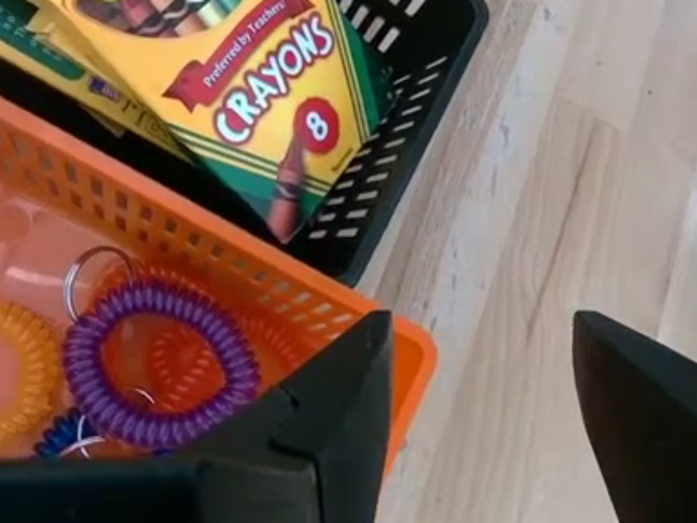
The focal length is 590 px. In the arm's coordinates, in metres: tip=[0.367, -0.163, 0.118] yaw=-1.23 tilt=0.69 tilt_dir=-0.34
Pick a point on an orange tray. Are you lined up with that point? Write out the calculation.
Orange tray: at (8, 189)
Spot straight below the gripper: (306, 328)
Gap right in the image ≈ -0.095 m
Gap up in the image ≈ 0.042 m
Image right, in the arm's axes = (cos(yaw), sin(yaw)) = (cos(-1.23), sin(-1.23)) = (0.334, -0.942)
Image up, in the arm's axes = (-sin(yaw), cos(yaw)) = (0.942, 0.334)
Move = gap right * image right + gap up * image up = -0.095 * (0.334, -0.942) + 0.042 * (0.942, 0.334) = (0.008, 0.104) m
New position = tip + move = (0.367, -0.163) + (0.008, 0.104) = (0.375, -0.059) m
Distance to move = sqrt(0.008^2 + 0.104^2) = 0.104 m
Lined up (within 0.02 m)? 0.104 >= 0.02, so no
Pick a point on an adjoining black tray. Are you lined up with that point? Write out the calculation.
Adjoining black tray: at (406, 31)
Spot straight below the gripper: (306, 328)
Gap right in the image ≈ 0.024 m
Gap up in the image ≈ 0.106 m
Image right, in the arm's axes = (cos(yaw), sin(yaw)) = (cos(-1.23), sin(-1.23)) = (0.334, -0.942)
Image up, in the arm's axes = (-sin(yaw), cos(yaw)) = (0.942, 0.334)
Move = gap right * image right + gap up * image up = 0.024 * (0.334, -0.942) + 0.106 * (0.942, 0.334) = (0.108, 0.013) m
New position = tip + move = (0.367, -0.163) + (0.108, 0.013) = (0.475, -0.150) m
Distance to move = sqrt(0.108^2 + 0.013^2) = 0.109 m
Lined up (within 0.02 m)? 0.109 >= 0.02, so no
